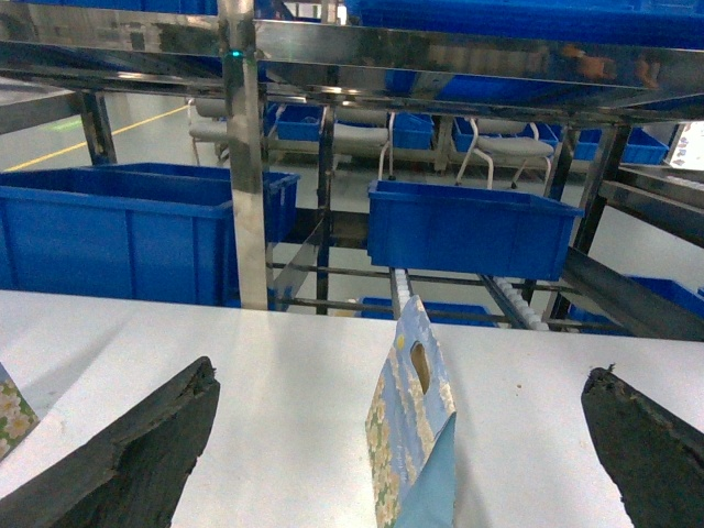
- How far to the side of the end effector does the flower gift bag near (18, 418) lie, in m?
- 0.320 m to the left
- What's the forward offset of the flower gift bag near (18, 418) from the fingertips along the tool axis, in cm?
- About 19.7 cm
